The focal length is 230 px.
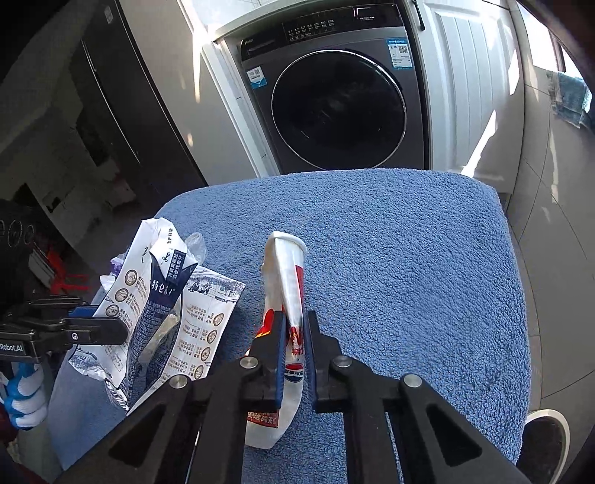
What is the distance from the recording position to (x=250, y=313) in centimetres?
18.9

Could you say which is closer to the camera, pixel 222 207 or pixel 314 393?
pixel 314 393

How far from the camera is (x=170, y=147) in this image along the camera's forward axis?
1.000 m

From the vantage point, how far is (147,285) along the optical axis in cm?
12.3

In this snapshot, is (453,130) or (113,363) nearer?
(113,363)

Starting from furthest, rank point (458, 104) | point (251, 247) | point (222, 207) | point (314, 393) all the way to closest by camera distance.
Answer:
point (458, 104)
point (222, 207)
point (251, 247)
point (314, 393)

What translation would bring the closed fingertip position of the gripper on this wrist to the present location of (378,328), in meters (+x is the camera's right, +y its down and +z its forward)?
(0.057, 0.011, 0.016)

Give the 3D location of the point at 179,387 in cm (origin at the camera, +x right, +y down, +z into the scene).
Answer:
(-3.8, 4.2, 6.1)

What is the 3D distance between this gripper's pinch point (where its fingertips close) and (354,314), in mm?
53

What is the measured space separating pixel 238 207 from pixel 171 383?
28.2 cm

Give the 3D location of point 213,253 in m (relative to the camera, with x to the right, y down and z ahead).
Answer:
(-0.095, -0.008, 0.263)

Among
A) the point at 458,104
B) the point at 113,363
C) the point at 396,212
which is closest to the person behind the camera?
the point at 113,363

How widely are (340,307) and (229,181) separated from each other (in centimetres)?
98.9

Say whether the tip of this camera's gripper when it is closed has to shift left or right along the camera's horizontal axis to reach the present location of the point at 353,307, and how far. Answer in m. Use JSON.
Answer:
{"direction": "right", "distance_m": 0.044}

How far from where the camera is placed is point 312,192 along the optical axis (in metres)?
0.279

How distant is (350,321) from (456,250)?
0.112m

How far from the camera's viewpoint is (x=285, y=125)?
752mm

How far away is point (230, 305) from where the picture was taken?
0.537 ft

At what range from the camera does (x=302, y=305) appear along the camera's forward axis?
12.0 cm

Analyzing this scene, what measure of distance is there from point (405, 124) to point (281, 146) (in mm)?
484

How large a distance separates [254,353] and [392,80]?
76.7 cm

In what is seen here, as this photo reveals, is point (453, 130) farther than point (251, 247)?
Yes

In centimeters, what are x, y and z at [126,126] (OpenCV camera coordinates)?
(-102.2, -82.0, 94.4)

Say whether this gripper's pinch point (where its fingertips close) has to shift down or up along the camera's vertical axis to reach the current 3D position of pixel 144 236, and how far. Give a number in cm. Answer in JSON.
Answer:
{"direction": "up", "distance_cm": 5.2}

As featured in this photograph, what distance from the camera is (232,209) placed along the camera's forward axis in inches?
12.60

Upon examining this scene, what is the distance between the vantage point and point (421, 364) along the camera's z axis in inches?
4.63

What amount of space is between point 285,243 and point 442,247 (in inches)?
5.45
